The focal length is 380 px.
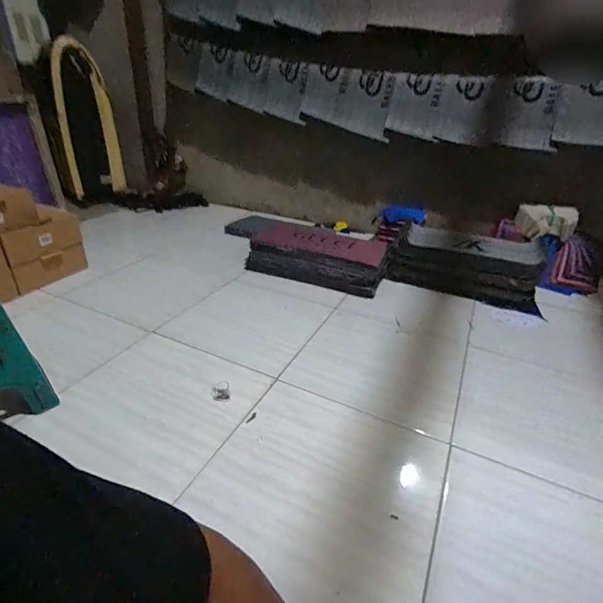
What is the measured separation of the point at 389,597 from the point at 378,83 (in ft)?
5.498

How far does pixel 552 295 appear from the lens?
4.636ft

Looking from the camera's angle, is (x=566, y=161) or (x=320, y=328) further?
(x=566, y=161)

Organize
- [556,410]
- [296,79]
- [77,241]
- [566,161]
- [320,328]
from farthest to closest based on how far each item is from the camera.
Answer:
[296,79] → [566,161] → [77,241] → [320,328] → [556,410]

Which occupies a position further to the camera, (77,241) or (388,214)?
(388,214)

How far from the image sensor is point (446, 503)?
2.180 feet

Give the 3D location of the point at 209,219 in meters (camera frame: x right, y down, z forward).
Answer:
(-0.482, -0.423, 1.961)

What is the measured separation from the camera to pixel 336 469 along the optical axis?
0.704 metres

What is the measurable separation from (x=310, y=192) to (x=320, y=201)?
3.70 inches

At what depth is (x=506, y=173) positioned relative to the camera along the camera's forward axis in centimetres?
162.8

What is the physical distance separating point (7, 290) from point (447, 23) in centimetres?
181.7

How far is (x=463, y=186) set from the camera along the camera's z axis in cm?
171.9

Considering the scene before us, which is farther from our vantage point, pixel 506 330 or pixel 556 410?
pixel 506 330

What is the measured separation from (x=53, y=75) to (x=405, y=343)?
6.129 ft

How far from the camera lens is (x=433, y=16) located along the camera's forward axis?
1.416 m

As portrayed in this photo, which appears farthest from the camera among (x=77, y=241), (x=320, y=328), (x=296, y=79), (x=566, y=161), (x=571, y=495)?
(x=296, y=79)

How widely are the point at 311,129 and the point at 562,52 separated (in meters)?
0.996

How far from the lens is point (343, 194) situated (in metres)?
2.013

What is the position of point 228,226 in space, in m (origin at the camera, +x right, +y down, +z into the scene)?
(-0.364, -0.373, 1.876)

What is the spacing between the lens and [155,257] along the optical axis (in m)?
1.575

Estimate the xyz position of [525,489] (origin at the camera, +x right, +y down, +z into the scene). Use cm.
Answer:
(40.2, 34.0, 69.4)

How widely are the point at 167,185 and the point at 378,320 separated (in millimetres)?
1758

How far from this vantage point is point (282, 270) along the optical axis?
1431 millimetres
